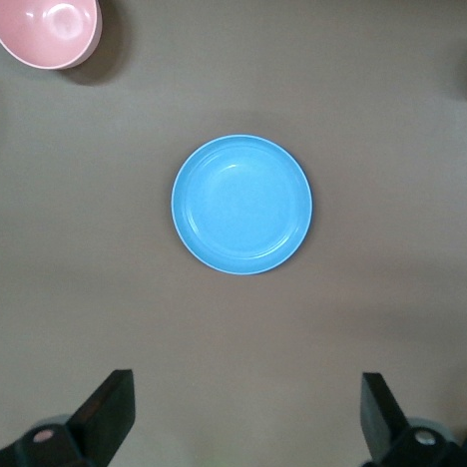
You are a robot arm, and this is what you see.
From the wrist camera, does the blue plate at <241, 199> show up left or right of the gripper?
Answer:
left
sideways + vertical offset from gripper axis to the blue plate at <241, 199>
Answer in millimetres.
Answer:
left by 36 millimetres; up by 74 millimetres
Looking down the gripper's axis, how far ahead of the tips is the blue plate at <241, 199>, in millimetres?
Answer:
408 millimetres
